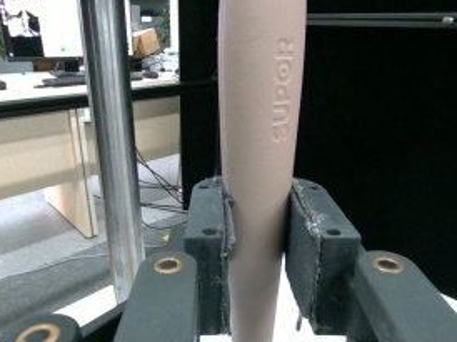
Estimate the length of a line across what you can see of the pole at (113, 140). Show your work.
Physical size: about 1.6 cm
Edges: (97, 142), (134, 139)
Size in the image = sqrt((134 - 97)^2 + (142 - 139)^2) = 37 px
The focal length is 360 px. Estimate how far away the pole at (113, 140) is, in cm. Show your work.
Distance from the camera = focal length * physical size / size in the image = 360 * 1.6 / 37 = 15.6 cm
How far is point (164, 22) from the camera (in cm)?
528.4
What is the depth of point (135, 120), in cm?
176.1
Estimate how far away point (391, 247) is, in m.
1.245
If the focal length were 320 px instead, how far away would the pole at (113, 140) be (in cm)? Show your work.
Distance from the camera = focal length * physical size / size in the image = 320 * 1.6 / 37 = 13.8 cm
